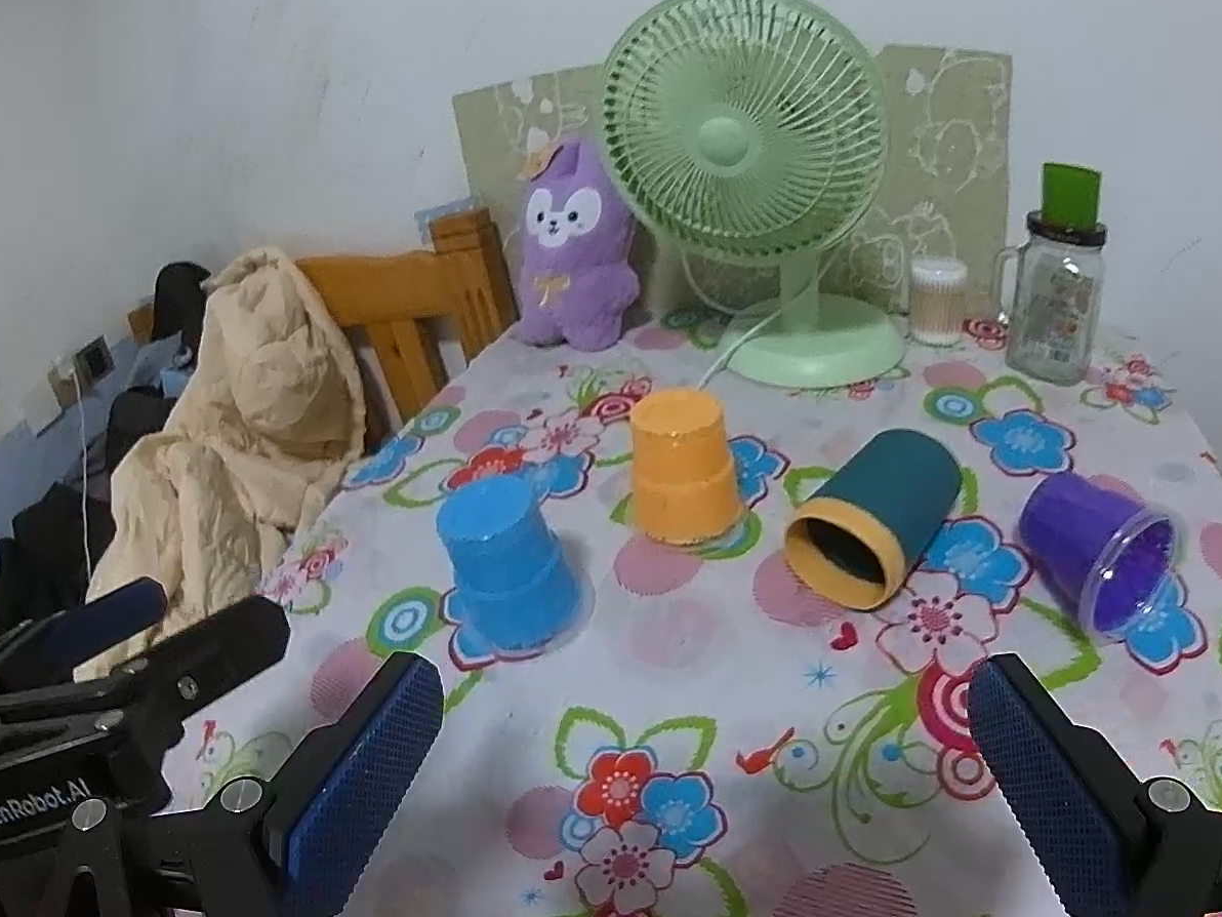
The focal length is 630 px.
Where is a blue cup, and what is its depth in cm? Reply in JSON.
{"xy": [513, 580], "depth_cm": 30.2}
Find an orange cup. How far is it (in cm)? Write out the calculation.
Pixel: (684, 477)
Opposite edges: (685, 389), (685, 544)
Apparent size = 544 - 389 = 155 px
True size ~ 9.1 cm
Distance = focal length * true size / apparent size = 630 * 9.1 / 155 = 37.0 cm
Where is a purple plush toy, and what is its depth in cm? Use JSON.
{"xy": [575, 287], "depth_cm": 59.8}
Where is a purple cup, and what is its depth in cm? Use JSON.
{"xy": [1105, 552], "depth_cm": 25.4}
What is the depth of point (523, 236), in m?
0.612
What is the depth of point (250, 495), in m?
0.593
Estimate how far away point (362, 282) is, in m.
0.726
